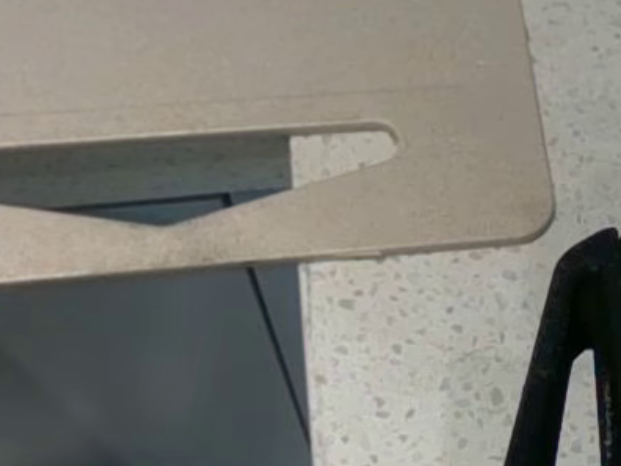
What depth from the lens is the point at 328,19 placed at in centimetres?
37.0

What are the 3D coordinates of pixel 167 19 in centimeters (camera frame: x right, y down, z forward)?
(-4.7, -7.3, 37.4)

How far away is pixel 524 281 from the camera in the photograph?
328 mm

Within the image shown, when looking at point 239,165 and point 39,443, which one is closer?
point 239,165

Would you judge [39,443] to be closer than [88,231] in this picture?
No

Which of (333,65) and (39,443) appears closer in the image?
(333,65)

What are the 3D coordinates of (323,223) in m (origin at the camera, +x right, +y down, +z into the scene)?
(0.005, -0.003, 0.340)

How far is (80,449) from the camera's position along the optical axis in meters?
0.707

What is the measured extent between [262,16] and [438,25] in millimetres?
61

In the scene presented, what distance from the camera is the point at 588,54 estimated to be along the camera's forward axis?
14.47 inches

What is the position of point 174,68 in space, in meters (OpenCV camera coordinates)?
(-0.043, -0.055, 0.365)

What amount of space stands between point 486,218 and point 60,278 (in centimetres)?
13.6

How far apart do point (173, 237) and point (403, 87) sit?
0.092 metres

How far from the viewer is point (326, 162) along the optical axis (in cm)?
35.1

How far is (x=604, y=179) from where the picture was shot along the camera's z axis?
1.125 ft

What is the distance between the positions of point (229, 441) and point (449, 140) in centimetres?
41.0

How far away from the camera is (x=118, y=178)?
36.7 cm

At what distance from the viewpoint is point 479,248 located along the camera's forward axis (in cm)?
33.5

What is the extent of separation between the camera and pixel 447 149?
346 millimetres

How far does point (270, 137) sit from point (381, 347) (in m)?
0.083

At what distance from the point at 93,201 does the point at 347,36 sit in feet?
0.342
